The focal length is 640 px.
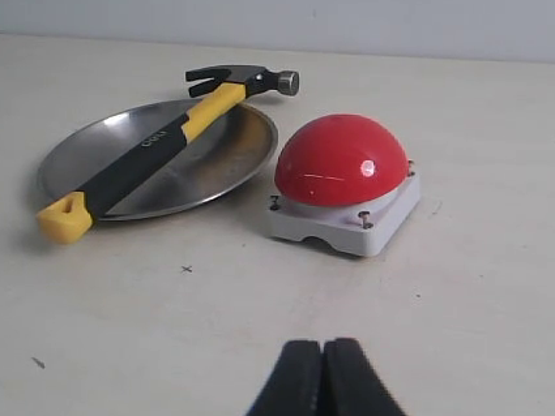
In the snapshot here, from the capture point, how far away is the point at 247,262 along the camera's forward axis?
1.449 feet

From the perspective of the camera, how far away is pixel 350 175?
41.2cm

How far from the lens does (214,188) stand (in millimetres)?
520

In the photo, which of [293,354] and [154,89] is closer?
[293,354]

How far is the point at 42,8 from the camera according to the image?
0.942 meters

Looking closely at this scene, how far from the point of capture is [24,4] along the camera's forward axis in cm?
95.3

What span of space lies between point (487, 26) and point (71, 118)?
1.464 feet

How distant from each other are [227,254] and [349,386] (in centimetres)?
36.0

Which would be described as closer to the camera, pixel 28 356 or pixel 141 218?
pixel 28 356

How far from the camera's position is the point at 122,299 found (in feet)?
1.408

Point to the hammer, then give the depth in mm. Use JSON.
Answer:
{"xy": [149, 148], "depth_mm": 503}

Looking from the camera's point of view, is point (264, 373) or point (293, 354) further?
point (264, 373)

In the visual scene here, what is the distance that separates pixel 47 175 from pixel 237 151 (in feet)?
0.524

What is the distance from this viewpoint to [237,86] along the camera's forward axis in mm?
586

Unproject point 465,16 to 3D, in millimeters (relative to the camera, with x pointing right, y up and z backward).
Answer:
(196, 200, -663)

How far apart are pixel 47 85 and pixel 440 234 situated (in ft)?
1.791

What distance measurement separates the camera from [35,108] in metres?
0.730

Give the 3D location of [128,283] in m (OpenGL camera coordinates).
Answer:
(-0.100, -0.051, -0.441)
